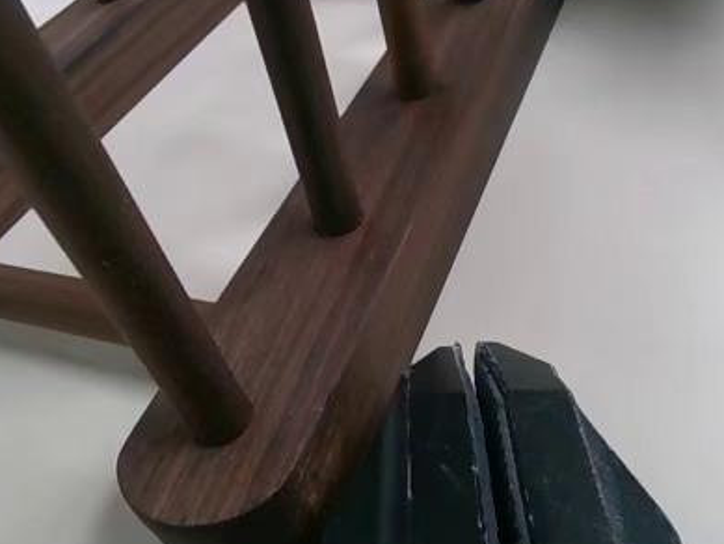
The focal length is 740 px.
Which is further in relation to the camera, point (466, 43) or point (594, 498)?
point (466, 43)

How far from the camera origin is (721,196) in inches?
5.21

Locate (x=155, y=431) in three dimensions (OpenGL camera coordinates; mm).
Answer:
(-26, -20, -94)

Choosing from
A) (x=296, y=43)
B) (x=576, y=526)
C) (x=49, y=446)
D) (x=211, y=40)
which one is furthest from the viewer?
(x=211, y=40)

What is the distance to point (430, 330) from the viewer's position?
125 millimetres

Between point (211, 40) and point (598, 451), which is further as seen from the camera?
point (211, 40)

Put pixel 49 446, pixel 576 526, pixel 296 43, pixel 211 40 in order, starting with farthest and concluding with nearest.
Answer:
pixel 211 40 > pixel 49 446 > pixel 296 43 > pixel 576 526

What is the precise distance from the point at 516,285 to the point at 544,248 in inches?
0.42

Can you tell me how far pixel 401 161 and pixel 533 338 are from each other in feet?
0.121

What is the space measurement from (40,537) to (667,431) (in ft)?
0.309

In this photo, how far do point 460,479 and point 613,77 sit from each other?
0.129m

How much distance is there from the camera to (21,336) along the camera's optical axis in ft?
0.484

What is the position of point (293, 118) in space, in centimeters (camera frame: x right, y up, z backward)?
(-0.9, 2.1, -10.1)

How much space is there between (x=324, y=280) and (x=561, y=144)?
7.3 cm

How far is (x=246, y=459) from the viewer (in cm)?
8.7

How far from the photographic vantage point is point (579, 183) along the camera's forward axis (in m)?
0.144

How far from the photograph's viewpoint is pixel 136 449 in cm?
9.2

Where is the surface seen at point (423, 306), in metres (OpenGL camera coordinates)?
(0.010, -0.006, -0.120)

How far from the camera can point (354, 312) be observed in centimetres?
10.1

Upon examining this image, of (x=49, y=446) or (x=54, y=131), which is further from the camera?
(x=49, y=446)

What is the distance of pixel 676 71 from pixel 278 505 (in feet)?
0.441

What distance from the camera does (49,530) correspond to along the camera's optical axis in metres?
0.112

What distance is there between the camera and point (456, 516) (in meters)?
0.063
